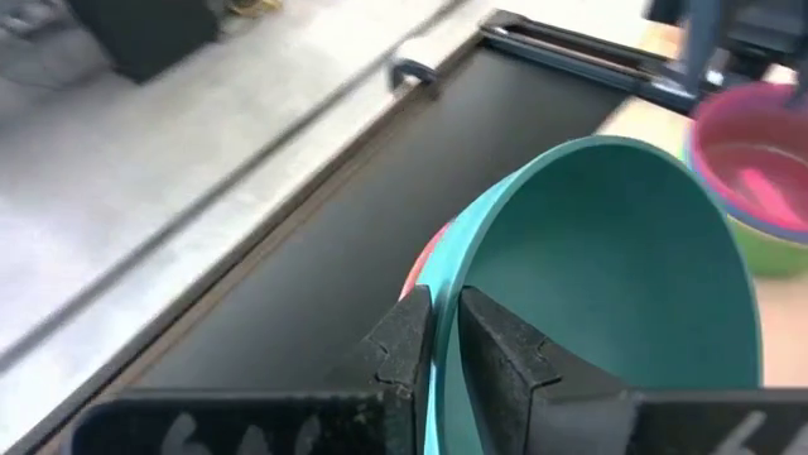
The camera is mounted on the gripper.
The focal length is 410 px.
| fingertip offset to the red bowl @ column 750, row 133 | 22 cm right, 3 cm up and 18 cm forward |
